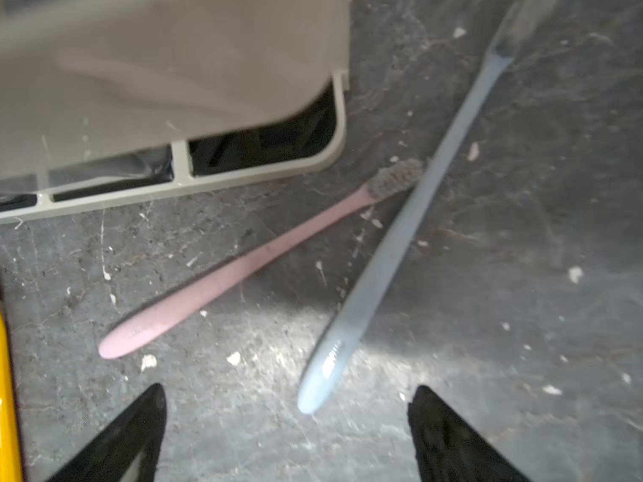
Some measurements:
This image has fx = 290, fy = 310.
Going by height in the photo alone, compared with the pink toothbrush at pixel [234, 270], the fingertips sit lower.
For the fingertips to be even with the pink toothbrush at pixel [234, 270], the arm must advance 0.057 meters.
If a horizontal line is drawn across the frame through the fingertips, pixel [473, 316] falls above it.
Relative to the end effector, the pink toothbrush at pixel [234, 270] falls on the left.
